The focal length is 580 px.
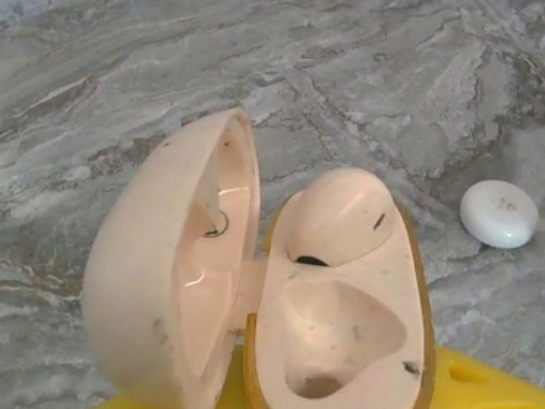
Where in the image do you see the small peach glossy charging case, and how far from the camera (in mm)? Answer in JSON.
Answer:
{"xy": [336, 329], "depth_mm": 72}

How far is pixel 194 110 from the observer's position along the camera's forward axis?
17.28 inches

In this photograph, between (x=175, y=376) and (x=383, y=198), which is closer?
(x=175, y=376)

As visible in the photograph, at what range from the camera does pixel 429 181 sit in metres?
0.392

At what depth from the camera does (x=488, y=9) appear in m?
0.561

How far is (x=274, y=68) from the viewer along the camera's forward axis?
478 mm

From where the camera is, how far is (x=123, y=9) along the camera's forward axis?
537 mm

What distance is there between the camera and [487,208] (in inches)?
13.72

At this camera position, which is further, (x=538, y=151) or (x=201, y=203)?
(x=538, y=151)

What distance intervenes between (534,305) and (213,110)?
0.262 m

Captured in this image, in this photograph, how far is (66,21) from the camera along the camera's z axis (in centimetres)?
52.0

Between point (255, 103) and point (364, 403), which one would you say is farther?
point (255, 103)

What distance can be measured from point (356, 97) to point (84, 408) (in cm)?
29.2

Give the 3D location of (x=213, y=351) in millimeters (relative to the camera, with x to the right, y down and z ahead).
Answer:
(-7, 17, 68)

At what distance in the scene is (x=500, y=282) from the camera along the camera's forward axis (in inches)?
13.20

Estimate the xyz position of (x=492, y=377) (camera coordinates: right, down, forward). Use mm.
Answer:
(29, 23, 75)

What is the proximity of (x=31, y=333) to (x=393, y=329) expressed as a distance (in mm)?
285

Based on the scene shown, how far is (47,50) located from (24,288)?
0.239 m
